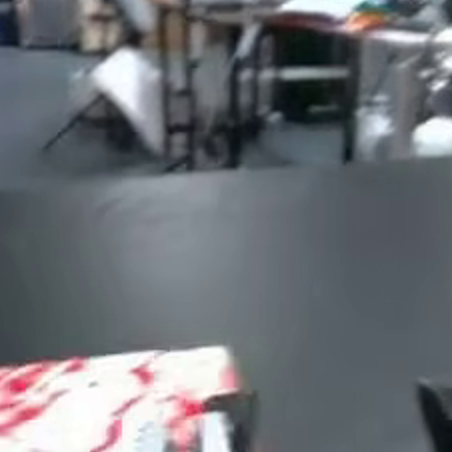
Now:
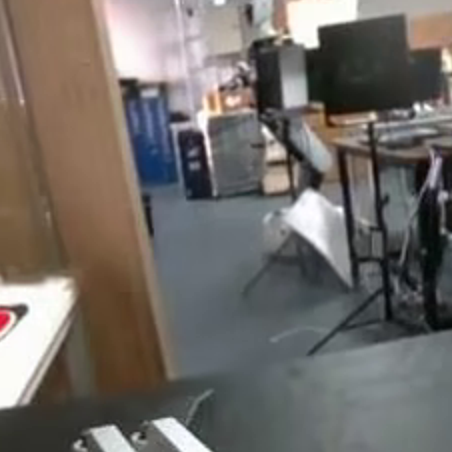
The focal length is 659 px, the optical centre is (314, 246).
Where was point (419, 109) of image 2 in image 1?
out of view
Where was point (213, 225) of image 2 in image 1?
[18, 76]
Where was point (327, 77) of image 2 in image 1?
out of view
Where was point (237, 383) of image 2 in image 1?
out of view
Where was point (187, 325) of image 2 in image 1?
out of view
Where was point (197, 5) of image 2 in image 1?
out of view
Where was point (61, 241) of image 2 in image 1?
out of view
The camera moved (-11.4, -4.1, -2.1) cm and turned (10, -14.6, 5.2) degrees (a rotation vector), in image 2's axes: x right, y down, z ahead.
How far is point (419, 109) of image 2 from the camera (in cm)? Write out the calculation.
In image 1: out of view, so can't triangulate
Depth ≈ 419.1 cm
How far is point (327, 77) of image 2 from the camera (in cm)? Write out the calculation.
In image 1: out of view, so can't triangulate
Depth ≈ 236.0 cm
